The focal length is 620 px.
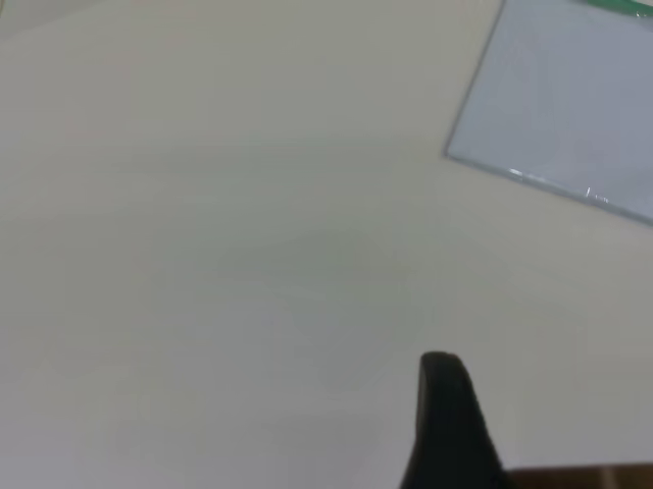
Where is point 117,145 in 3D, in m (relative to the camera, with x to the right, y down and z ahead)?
(-0.194, -0.096, 0.565)

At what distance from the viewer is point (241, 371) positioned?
484 mm

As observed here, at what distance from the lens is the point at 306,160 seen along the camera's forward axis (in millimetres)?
559

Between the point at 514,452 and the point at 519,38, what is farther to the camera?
the point at 519,38

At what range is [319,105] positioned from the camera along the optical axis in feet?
1.907

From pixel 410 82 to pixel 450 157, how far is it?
0.292 feet

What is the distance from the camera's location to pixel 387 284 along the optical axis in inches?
20.13

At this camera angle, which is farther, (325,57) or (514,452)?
(325,57)

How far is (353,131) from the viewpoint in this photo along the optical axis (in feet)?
1.870

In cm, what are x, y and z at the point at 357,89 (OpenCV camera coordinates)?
(2.3, -15.4, 58.8)

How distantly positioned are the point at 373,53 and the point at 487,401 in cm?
34.1

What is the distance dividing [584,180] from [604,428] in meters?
0.209

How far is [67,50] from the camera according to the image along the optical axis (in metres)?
0.608

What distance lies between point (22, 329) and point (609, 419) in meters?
0.455

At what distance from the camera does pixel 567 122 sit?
1.868 feet

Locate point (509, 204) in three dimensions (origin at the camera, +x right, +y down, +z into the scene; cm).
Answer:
(15.2, -4.1, 54.0)

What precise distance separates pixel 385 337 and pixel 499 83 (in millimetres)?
271

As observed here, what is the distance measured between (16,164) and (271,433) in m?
0.330

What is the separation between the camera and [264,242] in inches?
20.75

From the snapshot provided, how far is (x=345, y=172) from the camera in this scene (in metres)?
0.553
